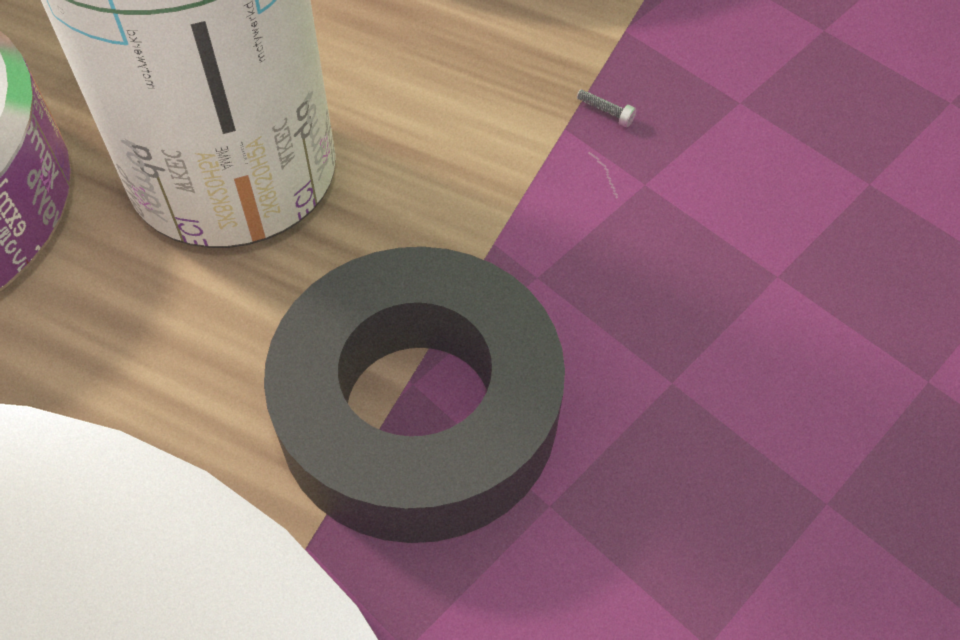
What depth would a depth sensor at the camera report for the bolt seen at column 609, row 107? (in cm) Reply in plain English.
Its depth is about 26.6 cm.

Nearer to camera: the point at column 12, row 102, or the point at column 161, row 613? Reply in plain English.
The point at column 161, row 613, it seems.

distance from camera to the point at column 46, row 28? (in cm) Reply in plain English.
28.5 cm from the camera.

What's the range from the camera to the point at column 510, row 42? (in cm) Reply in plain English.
I'd estimate 28.5 cm.

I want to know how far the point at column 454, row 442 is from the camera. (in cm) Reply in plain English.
Close to 19.5 cm.

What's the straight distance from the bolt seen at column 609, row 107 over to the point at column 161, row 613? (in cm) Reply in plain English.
About 16.8 cm apart.

